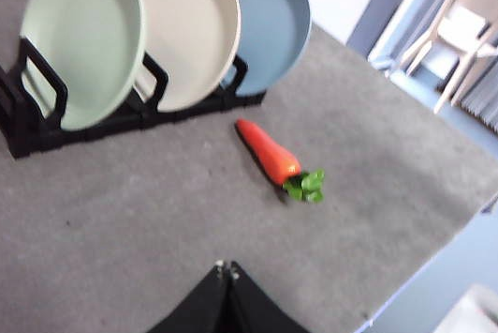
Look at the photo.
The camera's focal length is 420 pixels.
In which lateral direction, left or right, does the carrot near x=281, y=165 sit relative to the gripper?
Right.
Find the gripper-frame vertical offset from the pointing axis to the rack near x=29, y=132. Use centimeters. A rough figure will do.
The up/down move of the end effector in its own frame that lines it up with the rack near x=29, y=132 is 3 cm down.
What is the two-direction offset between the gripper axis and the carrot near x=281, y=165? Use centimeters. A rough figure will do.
Move 7 cm to the right and 9 cm down.
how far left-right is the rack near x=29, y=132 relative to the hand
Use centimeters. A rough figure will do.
It's 21 cm to the left.
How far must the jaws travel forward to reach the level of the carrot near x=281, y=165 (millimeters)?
Approximately 419 mm.
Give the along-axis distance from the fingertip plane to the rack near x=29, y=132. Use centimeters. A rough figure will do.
Approx. 33 cm.
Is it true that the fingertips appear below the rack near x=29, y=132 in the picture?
Yes.
